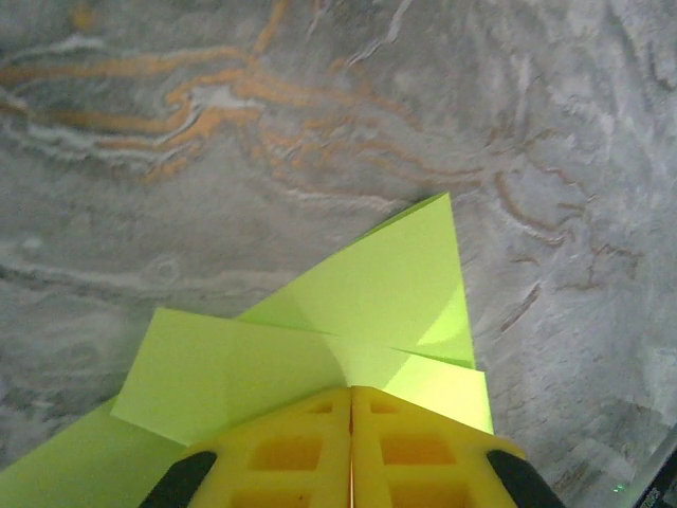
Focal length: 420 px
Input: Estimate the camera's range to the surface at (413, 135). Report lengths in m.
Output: About 0.089m.
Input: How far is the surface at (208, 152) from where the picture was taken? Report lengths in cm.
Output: About 6.4cm.
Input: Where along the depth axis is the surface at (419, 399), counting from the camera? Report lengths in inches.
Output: About 4.3in.
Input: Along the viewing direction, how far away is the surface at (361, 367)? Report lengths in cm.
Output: About 9.3cm.
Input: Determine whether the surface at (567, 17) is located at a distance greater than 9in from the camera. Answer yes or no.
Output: No.
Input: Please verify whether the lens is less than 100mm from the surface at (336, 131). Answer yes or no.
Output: Yes.
